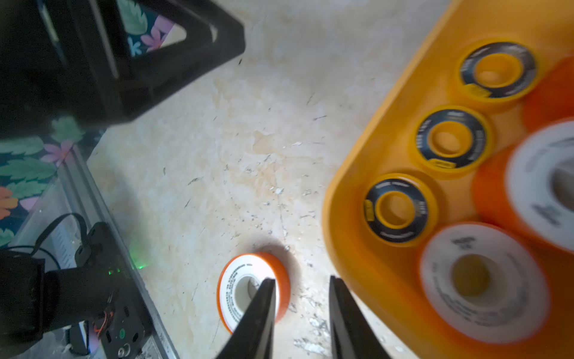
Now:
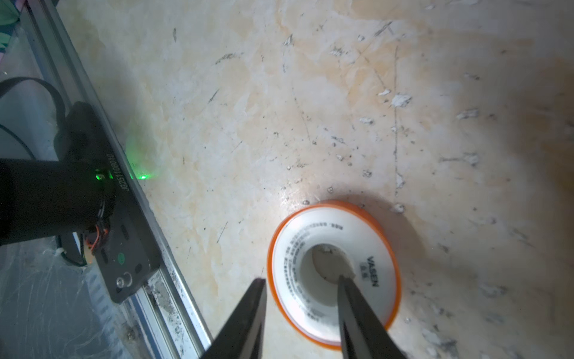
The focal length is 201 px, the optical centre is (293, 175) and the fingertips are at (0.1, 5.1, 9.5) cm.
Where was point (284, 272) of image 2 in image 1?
[226, 301]
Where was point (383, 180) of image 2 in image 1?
[277, 234]
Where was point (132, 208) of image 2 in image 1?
[132, 291]
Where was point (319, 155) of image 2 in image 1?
[246, 227]
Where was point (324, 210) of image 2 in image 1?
[242, 257]
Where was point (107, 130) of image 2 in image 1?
[117, 239]
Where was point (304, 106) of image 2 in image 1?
[236, 201]
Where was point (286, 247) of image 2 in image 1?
[226, 285]
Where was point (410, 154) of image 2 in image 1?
[287, 217]
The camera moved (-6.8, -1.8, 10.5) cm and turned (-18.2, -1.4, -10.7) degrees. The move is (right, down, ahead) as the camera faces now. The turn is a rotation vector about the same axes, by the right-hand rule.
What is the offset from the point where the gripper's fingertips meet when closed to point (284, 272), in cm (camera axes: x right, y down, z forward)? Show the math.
Match in image 1: (226, 301)
Lens distortion: small
Without the rotation = (226, 301) rotated by (18.2, 1.4, 10.7) degrees = (225, 213)
Disparity in x = 225 − 284 = -59 px
Pixels from centre = 225 − 293 = -68 px
Depth = (focal length × move right − pixels from centre × move ahead) ÷ disparity = (201 × (-6.8) − (-68) × 10.5) ÷ (-59) = (-1366.8 − (-714)) ÷ (-59) = -652.8 ÷ (-59) = 11.1 cm
Right of the camera ≈ -0.5 cm
Down from the camera ≈ 5.0 cm
Offset = (right, down, depth) − fingertips = (-0.5, 5.0, 11.1) − (0.1, 5.1, 9.5) = (-0.6, -0.1, 1.6) cm
Between the fingers? maybe
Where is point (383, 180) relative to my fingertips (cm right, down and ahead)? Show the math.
Match in image 1: (277, 234)
Lens distortion: small
Without the rotation = (277, 234) rotated by (18.2, 1.4, 10.7) degrees = (278, 165)
Disparity in x = 278 − 383 = -105 px
Pixels from centre = 278 − 293 = -15 px
Depth = (focal length × move right − pixels from centre × move ahead) ÷ disparity = (201 × (-6.8) − (-15) × 10.5) ÷ (-105) = (-1366.8 − (-157.5)) ÷ (-105) = -1209.3 ÷ (-105) = 11.5 cm
Right of the camera = (x − centre x) × depth ÷ focal length = (383 − 293) × 11.5 ÷ 201 = 5.1 cm
Down from the camera = (y − centre y) × depth ÷ focal length = (180 − 175) × 11.5 ÷ 201 = 0.3 cm
Offset = (right, down, depth) − fingertips = (5.1, 0.3, 11.5) − (0.1, 5.1, 9.5) = (5.0, -4.8, 2.0) cm
Between the fingers? no
